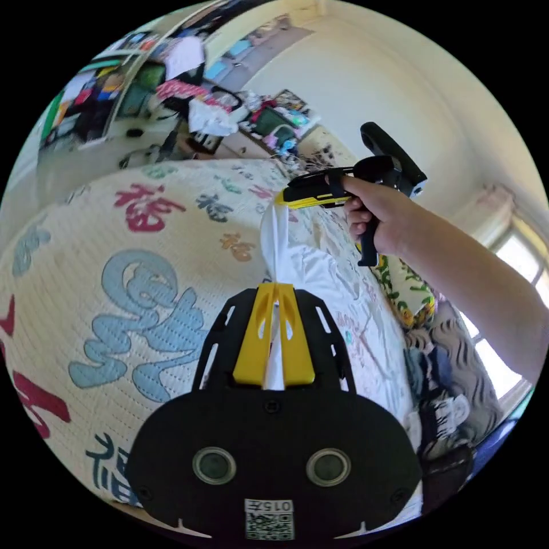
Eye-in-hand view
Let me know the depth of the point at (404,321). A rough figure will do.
45 inches

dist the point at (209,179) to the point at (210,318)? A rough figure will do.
16 inches

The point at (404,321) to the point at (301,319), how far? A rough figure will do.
62 inches

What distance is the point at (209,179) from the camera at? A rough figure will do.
15 inches

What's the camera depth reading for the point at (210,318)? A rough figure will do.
8 inches

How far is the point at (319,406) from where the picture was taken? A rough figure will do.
2 inches

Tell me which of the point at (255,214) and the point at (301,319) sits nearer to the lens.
the point at (301,319)

